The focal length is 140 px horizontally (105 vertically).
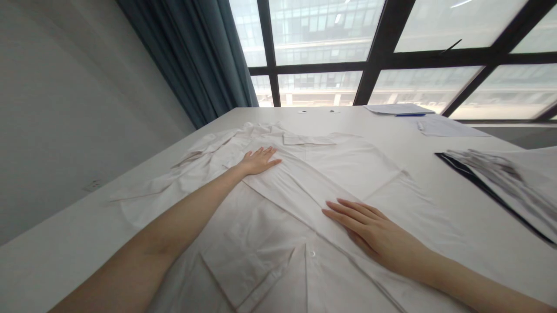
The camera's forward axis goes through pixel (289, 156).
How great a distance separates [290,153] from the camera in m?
0.446

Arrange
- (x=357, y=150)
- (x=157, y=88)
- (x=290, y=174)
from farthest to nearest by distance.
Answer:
(x=157, y=88) → (x=357, y=150) → (x=290, y=174)

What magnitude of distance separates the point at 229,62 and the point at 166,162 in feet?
3.516

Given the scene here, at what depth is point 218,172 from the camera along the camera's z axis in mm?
367

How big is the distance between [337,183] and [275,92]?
1.278 metres

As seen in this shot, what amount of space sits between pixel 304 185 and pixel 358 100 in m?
1.320

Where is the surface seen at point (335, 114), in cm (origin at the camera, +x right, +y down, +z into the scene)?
(26.5, -32.2, 78.2)

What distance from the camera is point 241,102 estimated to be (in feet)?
3.815

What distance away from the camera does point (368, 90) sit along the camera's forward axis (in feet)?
3.804

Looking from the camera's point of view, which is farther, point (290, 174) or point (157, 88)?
point (157, 88)

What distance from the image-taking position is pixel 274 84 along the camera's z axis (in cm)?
119.2

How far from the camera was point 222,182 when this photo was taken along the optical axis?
0.278m

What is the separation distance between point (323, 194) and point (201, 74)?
1395 millimetres

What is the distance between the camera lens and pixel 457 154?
374mm

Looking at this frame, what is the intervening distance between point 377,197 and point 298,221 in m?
0.183

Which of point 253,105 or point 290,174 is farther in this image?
point 253,105

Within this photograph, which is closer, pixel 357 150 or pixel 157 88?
pixel 357 150

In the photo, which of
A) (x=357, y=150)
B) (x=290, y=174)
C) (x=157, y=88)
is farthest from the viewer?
(x=157, y=88)

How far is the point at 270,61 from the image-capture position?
3.540ft

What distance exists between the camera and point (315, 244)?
0.730ft

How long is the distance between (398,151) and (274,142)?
41.3cm

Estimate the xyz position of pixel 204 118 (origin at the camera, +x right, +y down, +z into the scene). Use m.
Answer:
(-0.796, -0.475, 1.269)

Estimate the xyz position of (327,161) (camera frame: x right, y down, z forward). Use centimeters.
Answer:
(10.9, 2.1, 39.7)
